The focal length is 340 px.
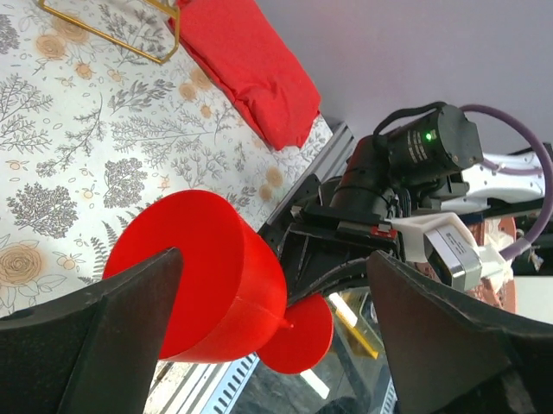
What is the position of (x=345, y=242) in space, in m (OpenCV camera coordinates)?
(0.057, 0.027, 0.288)

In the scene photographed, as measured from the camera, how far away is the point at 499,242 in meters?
0.88

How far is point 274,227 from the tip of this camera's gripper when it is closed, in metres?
0.42

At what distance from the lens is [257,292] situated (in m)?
0.16

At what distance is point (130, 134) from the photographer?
43.3 centimetres

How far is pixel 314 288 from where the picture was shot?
0.29 m

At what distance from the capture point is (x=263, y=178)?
585 mm

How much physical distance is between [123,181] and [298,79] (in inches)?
15.84

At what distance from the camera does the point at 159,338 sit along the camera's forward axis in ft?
0.40

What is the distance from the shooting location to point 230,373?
46.1cm

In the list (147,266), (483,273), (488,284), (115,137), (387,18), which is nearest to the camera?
(147,266)

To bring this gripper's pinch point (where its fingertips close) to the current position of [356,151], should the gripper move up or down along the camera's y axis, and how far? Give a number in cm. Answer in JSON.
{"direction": "up", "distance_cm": 8.1}

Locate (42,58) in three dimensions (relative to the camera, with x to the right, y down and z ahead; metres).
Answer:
(-0.269, -0.176, 0.378)

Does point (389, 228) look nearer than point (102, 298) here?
No

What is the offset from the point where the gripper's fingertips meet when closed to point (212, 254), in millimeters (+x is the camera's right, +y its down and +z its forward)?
(-26, 1, 3)

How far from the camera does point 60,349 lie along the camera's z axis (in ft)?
0.22

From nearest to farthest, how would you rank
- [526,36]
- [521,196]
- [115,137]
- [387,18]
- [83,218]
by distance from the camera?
[83,218] < [115,137] < [521,196] < [526,36] < [387,18]

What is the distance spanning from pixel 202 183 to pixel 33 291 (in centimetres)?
24.5

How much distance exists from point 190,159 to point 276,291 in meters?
0.35

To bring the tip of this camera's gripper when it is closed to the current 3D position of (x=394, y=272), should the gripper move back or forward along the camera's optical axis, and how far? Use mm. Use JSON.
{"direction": "back", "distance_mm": 36}

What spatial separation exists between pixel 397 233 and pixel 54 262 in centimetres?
34.0

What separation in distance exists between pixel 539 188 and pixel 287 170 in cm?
38.5

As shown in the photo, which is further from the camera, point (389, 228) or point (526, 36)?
point (526, 36)

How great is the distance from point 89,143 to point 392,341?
1.330ft

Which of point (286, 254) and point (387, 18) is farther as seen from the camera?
point (387, 18)

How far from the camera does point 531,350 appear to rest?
2.05 inches

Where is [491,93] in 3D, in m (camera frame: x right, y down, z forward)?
(0.409, -0.227, 0.637)
